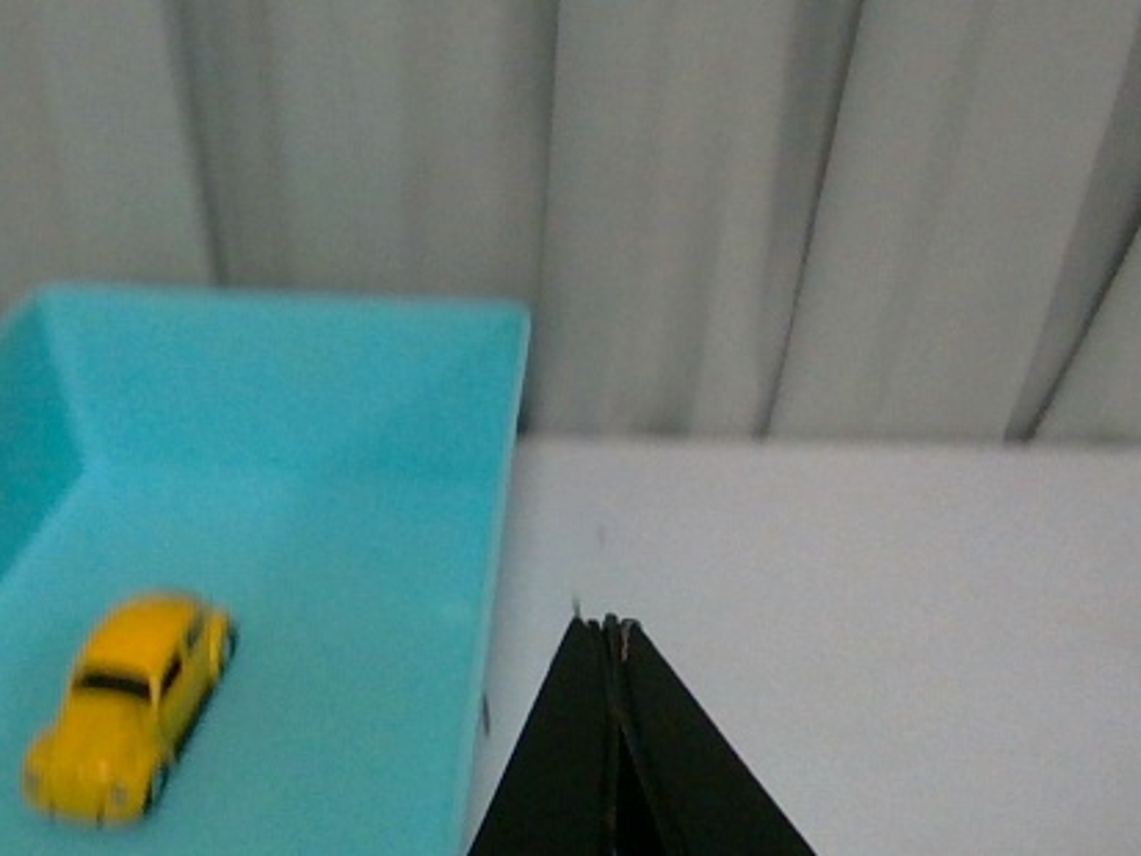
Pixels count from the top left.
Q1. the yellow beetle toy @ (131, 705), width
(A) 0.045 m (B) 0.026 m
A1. A

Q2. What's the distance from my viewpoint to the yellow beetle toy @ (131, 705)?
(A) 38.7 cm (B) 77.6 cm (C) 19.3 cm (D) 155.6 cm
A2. A

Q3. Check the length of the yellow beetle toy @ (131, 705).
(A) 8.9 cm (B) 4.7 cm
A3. A

